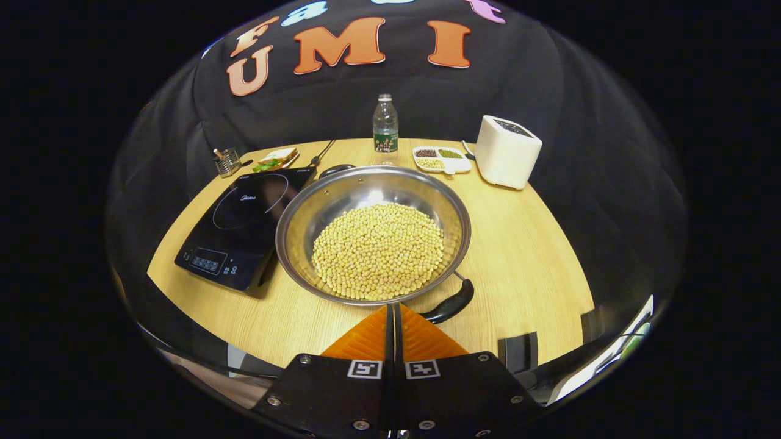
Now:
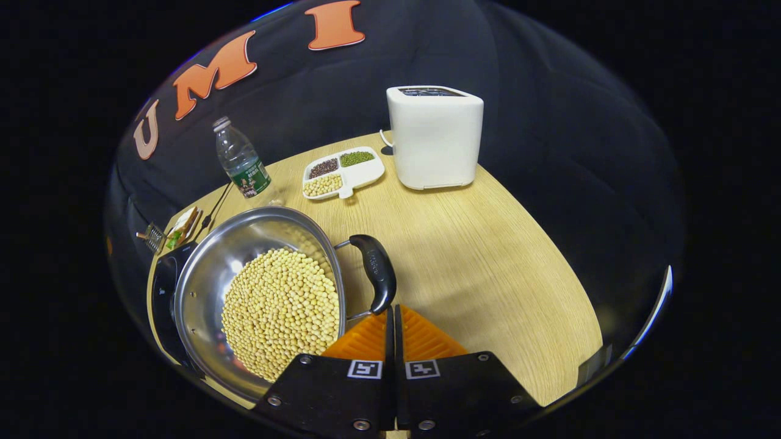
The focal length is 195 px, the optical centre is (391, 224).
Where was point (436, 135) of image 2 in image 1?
[512, 155]
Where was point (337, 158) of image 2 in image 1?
[435, 150]
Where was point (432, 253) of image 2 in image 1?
[497, 214]
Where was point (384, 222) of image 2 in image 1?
[469, 198]
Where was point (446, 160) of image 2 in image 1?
[512, 172]
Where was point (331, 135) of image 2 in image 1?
[424, 133]
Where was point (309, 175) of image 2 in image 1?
[415, 154]
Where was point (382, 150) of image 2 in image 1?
[465, 155]
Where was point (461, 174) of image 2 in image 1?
[518, 182]
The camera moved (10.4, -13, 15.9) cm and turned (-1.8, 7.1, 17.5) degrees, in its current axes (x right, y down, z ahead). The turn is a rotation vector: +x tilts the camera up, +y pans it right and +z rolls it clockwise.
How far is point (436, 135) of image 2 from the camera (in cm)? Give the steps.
Match in image 1: (512, 155)
Lens distortion: too large to triangulate
Depth by eye ≈ 21.2 cm
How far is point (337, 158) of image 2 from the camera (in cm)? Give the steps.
Match in image 1: (435, 150)
Lens distortion: too large to triangulate
Depth by eye ≈ 39.5 cm
